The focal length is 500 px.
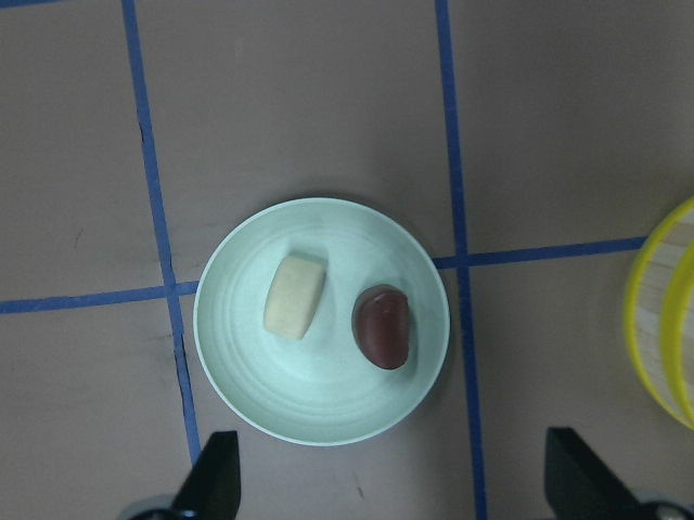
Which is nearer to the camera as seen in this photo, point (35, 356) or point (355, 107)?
point (355, 107)

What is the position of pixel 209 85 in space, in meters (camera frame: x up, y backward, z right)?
(0.138, -0.397, -0.112)

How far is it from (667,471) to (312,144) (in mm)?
413

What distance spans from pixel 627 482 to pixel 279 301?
341 mm

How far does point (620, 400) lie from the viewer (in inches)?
16.74

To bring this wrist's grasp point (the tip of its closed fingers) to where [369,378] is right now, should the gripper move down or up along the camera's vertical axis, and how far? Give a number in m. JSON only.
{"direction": "down", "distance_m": 0.042}

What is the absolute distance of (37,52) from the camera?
0.40 meters

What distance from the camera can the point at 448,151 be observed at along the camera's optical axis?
1.314 feet

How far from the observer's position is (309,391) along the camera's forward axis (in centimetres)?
42.5

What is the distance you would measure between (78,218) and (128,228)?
0.137 feet

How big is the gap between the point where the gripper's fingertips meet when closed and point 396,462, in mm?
301

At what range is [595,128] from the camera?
39.6 centimetres

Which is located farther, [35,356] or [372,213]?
[35,356]

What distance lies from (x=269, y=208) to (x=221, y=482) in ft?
0.90

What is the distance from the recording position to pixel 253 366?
422mm

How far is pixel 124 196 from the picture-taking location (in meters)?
0.41

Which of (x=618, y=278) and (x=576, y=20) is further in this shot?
(x=618, y=278)

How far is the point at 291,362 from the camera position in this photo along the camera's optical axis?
1.387ft

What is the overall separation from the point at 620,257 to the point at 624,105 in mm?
121

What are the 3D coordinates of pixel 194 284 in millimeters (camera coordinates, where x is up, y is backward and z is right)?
(-21, -418, -131)

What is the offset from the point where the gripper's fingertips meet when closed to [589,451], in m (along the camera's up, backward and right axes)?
(0.009, 0.031, 0.050)

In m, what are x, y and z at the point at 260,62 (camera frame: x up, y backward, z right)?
(0.155, -0.394, -0.072)

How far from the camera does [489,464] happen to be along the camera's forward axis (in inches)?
17.10

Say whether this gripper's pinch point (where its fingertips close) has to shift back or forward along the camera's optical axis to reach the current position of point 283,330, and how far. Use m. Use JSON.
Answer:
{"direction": "forward", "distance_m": 0.222}
